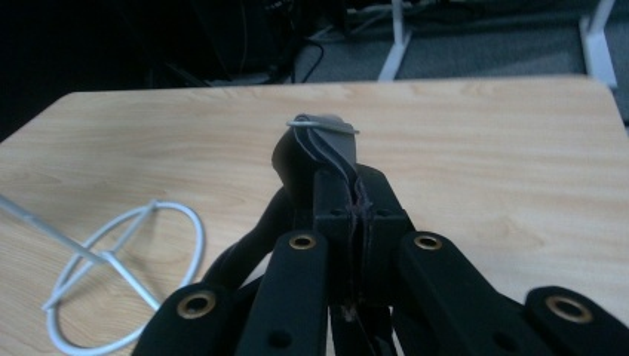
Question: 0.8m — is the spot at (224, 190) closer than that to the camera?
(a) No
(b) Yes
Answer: b

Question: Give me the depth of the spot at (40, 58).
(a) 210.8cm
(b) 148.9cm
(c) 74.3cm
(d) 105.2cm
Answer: d

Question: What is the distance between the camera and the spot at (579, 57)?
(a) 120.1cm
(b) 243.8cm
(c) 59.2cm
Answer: a

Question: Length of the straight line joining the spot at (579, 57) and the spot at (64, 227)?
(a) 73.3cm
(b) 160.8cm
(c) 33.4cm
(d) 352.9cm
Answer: b

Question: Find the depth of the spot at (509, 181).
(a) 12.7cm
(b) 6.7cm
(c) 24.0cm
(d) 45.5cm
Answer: c

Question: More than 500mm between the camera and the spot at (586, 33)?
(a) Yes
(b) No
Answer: a

